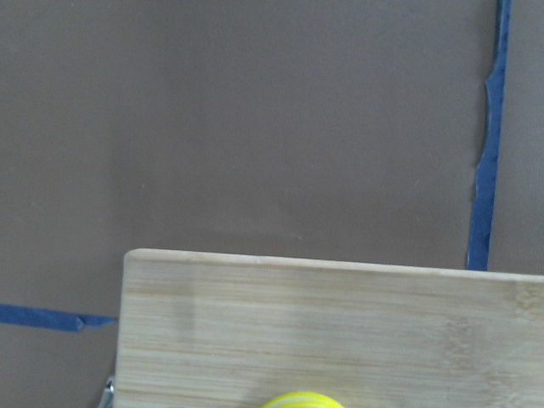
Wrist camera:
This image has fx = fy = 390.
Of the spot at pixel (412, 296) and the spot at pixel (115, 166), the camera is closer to the spot at pixel (412, 296).
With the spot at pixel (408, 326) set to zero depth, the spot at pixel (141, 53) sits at 1.3 inches.
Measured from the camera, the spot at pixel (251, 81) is 8.1 inches away.
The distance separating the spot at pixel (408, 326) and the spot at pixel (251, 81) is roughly 5.6 inches.
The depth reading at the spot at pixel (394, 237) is 7.8 inches.
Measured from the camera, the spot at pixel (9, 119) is 8.4 inches away.
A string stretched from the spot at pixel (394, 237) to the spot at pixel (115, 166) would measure 5.9 inches.
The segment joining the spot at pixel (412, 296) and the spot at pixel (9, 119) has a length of 9.0 inches.
